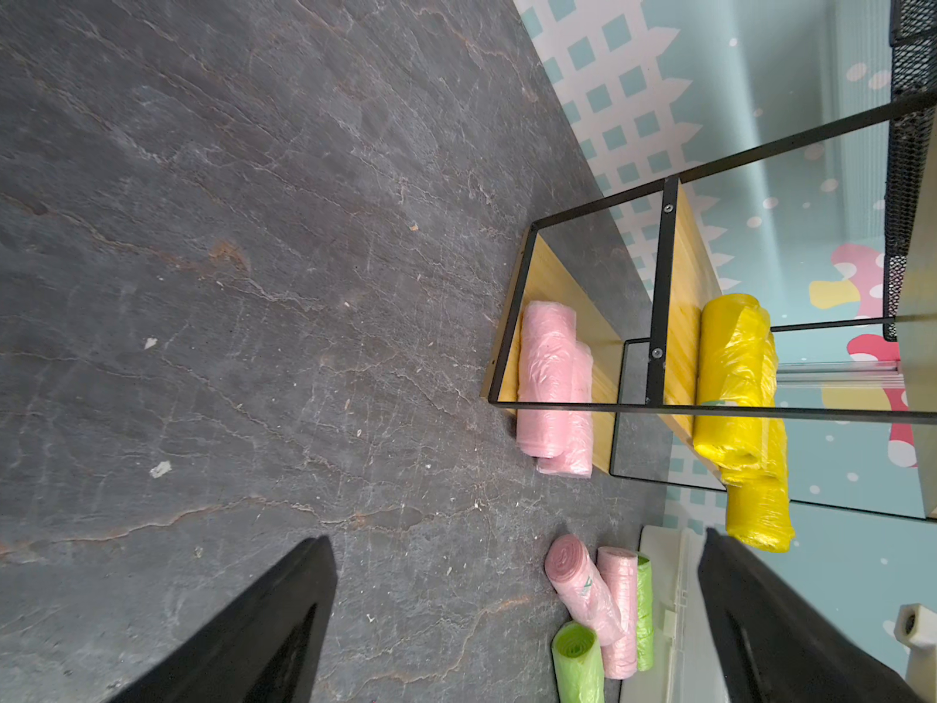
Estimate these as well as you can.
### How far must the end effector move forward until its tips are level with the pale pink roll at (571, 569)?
~0.212 metres

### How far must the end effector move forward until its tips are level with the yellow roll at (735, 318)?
~0.245 metres

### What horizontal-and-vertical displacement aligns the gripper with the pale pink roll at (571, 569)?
Right 0.065 metres and down 0.311 metres

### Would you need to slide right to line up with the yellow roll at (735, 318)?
Yes

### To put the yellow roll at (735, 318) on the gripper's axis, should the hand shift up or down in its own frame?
Down

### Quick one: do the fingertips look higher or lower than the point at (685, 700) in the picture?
Higher

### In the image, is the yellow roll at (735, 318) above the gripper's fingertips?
Yes

